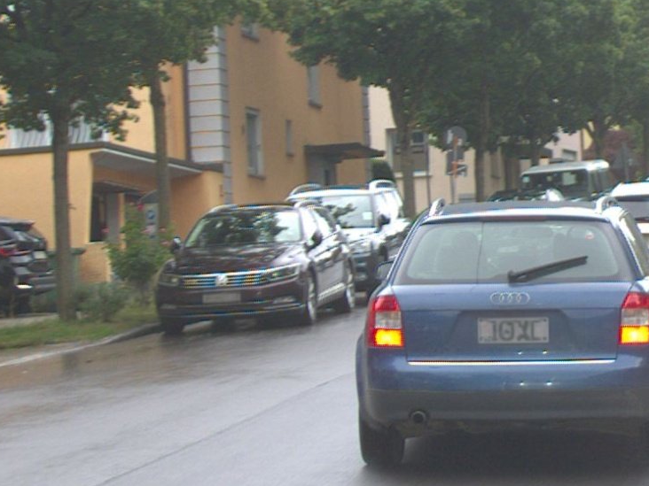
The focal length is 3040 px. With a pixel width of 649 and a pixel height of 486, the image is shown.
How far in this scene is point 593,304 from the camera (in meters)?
15.1

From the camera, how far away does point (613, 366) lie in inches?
590

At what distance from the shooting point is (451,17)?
55.6 metres

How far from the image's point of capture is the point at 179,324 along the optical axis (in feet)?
117

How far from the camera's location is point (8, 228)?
157 ft

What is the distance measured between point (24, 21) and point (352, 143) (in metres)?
29.7

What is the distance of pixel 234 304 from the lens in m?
35.3

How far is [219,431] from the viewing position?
18.1 metres

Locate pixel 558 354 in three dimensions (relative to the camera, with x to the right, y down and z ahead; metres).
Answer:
(1.16, 0.55, 15.09)

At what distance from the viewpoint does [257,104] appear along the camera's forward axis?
58805 mm

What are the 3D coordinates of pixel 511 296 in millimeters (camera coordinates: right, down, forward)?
(929, 263, 15103)

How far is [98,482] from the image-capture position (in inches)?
618

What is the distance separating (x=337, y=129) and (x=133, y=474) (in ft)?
161

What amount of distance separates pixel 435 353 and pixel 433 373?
0.12 m

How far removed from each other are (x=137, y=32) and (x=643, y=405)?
21.0 metres

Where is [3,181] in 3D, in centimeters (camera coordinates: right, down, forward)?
(-543, -103, 5164)

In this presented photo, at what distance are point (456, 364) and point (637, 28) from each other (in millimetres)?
56053
